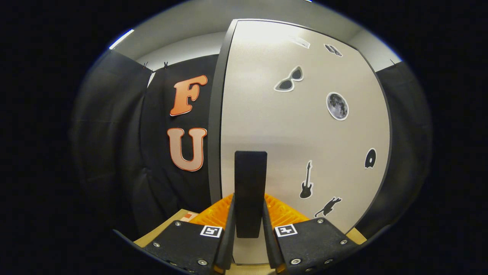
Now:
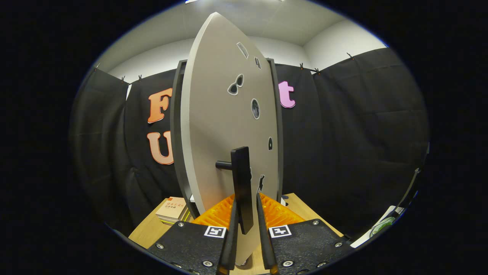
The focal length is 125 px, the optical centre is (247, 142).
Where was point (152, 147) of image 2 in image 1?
[172, 147]
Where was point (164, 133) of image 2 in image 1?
[190, 131]
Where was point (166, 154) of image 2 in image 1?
[190, 158]
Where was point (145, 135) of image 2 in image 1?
[165, 131]
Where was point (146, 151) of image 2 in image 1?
[164, 150]
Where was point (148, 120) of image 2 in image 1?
[171, 113]
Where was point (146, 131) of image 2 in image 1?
[166, 126]
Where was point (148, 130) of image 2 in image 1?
[170, 124]
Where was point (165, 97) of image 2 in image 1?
[195, 85]
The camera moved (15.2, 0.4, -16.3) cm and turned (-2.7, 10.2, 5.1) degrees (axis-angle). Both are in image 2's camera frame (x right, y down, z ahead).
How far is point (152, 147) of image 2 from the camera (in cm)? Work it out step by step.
Match in image 1: (172, 147)
Lens distortion: too large to triangulate
Estimated depth ≈ 76.3 cm
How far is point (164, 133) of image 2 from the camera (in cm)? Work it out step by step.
Match in image 1: (190, 131)
Lens distortion: too large to triangulate
Estimated depth ≈ 76.9 cm
